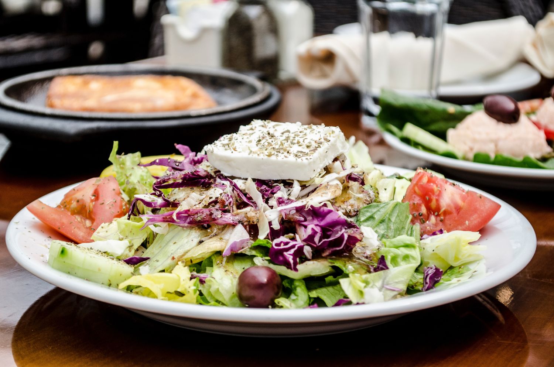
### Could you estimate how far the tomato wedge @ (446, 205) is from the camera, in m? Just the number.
0.532

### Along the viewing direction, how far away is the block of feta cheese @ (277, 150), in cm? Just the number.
51.7

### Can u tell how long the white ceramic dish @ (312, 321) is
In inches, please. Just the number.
8.9

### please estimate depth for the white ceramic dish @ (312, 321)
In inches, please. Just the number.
16.2

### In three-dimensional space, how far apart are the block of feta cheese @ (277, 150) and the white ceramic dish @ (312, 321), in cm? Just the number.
13.1

